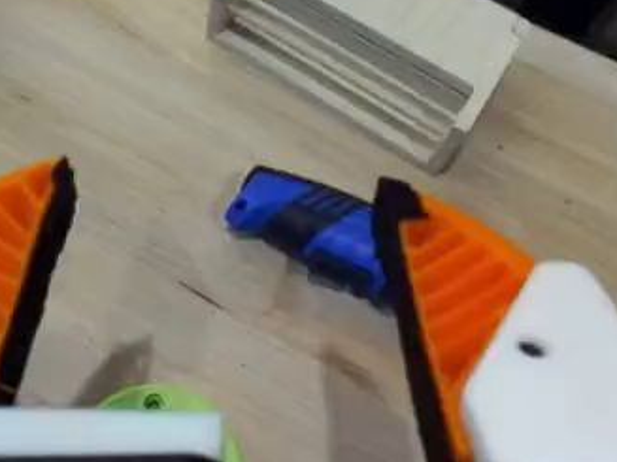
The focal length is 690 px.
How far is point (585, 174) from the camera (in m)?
0.459
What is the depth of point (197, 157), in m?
0.439
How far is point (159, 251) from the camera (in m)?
0.405
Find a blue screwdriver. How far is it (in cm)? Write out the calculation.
Location: (314, 225)
Endpoints: (304, 264), (339, 189)
Apparent size = sqrt((339 - 304)^2 + (264 - 189)^2) = 83 px
Actual size: about 4.7 cm
Distance = focal length * actual size / apparent size = 690 * 4.7 / 83 = 39.1 cm
